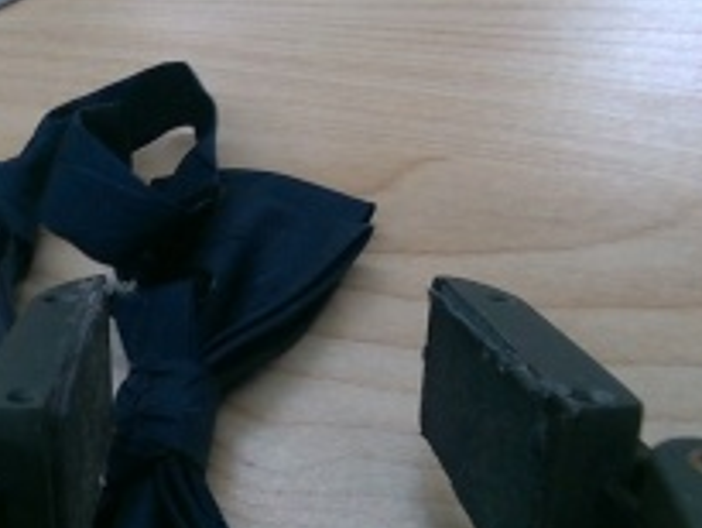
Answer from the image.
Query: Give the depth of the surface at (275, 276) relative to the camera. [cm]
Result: 12.8 cm.
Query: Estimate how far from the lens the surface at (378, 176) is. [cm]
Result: 16.1 cm.
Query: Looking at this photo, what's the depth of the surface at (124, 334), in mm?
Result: 113 mm.
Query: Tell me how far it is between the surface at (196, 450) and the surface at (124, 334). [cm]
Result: 2.4 cm.
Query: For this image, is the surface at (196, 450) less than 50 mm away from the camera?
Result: No.
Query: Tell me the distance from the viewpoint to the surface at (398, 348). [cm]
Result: 13.6 cm.
